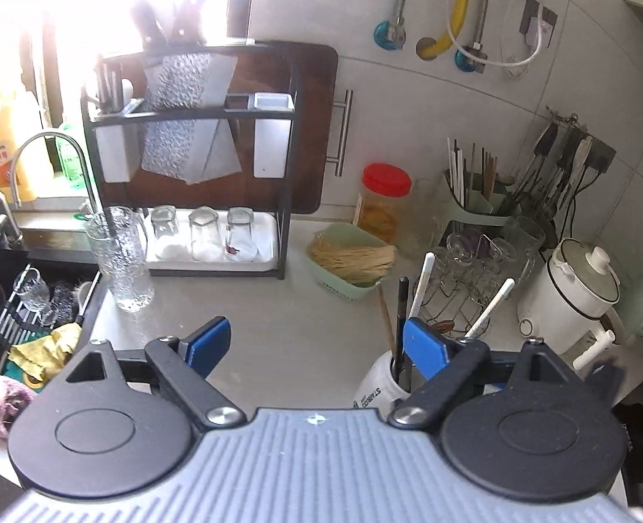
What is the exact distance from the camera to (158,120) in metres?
0.324

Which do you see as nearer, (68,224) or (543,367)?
(543,367)

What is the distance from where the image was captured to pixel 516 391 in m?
0.061

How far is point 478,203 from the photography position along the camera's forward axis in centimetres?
60.3

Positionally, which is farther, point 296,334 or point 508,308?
point 508,308

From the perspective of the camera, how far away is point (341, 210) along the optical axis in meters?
0.686

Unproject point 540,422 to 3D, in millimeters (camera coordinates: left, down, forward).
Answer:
(-46, 34, 48)

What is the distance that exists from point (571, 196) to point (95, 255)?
3.687 ft

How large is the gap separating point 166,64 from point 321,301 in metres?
0.434

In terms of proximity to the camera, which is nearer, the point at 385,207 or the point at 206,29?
the point at 206,29

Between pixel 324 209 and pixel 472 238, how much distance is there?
0.317 metres

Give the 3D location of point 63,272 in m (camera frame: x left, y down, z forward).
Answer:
(0.545, 0.030, 0.504)

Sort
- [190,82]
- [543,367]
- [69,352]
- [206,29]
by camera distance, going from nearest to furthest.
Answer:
[543,367], [206,29], [190,82], [69,352]

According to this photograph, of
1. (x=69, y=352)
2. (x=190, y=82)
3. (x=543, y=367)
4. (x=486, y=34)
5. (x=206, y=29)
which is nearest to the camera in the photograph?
(x=543, y=367)

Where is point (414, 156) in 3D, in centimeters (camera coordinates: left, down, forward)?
(-19.0, -21.1, 60.0)

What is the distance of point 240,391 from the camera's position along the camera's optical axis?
0.402 m

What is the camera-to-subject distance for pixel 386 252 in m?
0.517

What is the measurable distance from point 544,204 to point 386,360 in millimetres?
574

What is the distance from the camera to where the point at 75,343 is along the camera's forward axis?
39.0 centimetres

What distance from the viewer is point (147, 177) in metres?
0.469

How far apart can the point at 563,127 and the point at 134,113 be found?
789mm

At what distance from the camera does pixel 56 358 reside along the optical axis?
0.383 meters

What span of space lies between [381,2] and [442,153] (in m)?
0.329
